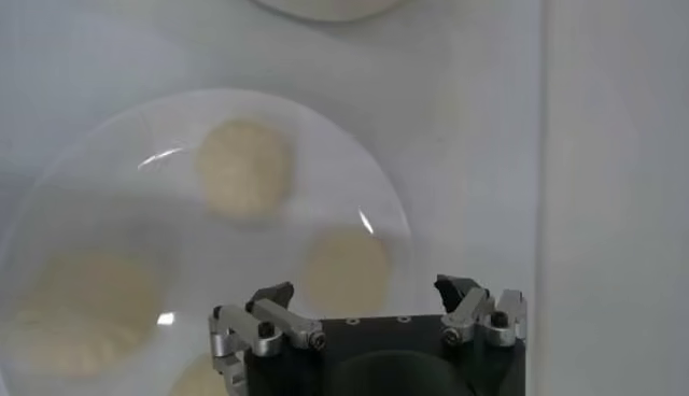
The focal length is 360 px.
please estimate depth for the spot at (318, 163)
~334 mm
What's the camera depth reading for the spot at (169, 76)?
~303 mm
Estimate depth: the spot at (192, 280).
~288 mm
